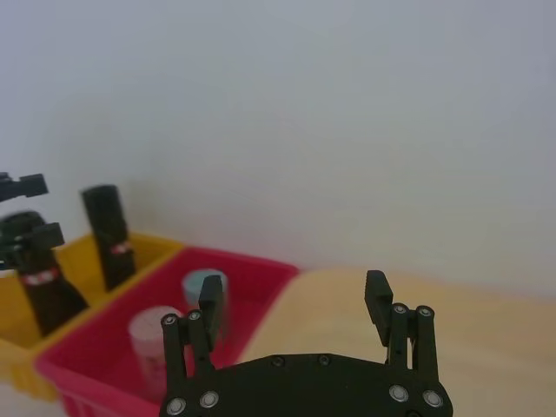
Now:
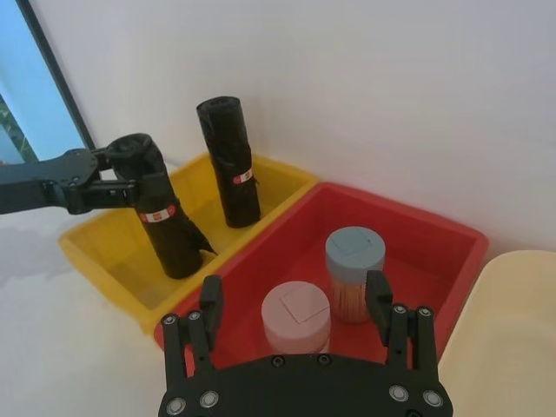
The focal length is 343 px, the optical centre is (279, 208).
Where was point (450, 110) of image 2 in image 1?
[261, 187]
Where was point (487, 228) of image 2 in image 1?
[299, 264]
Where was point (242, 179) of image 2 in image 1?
[119, 249]
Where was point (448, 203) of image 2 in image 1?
[273, 250]
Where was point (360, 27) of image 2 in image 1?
[201, 138]
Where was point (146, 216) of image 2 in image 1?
[29, 279]
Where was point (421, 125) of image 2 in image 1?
[247, 198]
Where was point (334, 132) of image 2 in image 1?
[192, 208]
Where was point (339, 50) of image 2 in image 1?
[189, 152]
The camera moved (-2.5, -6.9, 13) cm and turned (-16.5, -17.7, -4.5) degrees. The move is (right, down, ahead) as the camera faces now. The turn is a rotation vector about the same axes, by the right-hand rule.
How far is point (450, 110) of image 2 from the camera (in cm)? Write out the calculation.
In image 1: (261, 187)
Lens distortion: small
Corrected for the turn = (261, 187) rotated by (16.5, 17.7, 4.5) degrees = (378, 83)
Parallax in x = 378 - 450 = -72 px
Pixels from centre = 378 - 279 = 99 px
Depth = (focal length · move right - pixels from centre · move ahead) / parallax = (343 · (-2.5) - 99 · 13) / (-72) = (-857.5 - 1287) / (-72) = -2144.5 / (-72) = 29.8 cm
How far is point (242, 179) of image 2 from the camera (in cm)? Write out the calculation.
In image 1: (119, 249)
Lens distortion: small
Corrected for the turn = (119, 249) rotated by (16.5, 17.7, 4.5) degrees = (236, 142)
Parallax in y = 142 - 179 = -37 px
Pixels from centre = 142 - 208 = -66 px
Depth = (focal length · move down - pixels from centre · move ahead) / parallax = (343 · (-6.9) - (-66) · 13) / (-37) = (-2366.7 - (-858)) / (-37) = -1508.7 / (-37) = 40.8 cm
